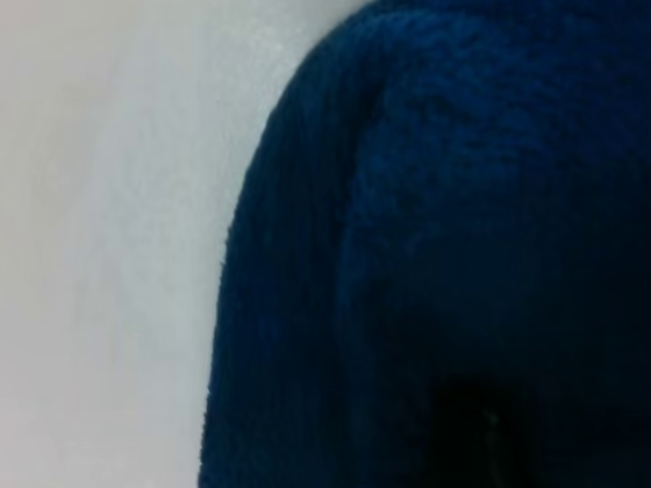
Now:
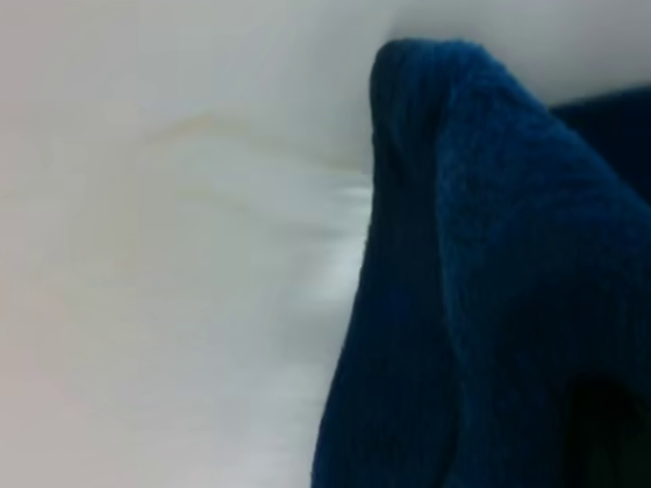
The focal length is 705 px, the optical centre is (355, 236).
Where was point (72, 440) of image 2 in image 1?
out of view
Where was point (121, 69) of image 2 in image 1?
out of view
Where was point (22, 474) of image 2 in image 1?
out of view
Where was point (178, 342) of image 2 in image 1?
out of view
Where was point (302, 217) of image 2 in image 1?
out of view
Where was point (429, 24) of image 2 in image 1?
out of view
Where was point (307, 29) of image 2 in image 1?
out of view
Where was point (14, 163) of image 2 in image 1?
out of view
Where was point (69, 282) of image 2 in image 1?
out of view
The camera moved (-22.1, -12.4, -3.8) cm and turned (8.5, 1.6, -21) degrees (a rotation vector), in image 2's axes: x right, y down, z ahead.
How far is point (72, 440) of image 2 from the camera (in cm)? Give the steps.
Match in image 1: out of view, so can't triangulate
Depth ≈ 15.4 cm
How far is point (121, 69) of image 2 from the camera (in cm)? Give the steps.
Match in image 1: out of view, so can't triangulate
Depth ≈ 14.5 cm
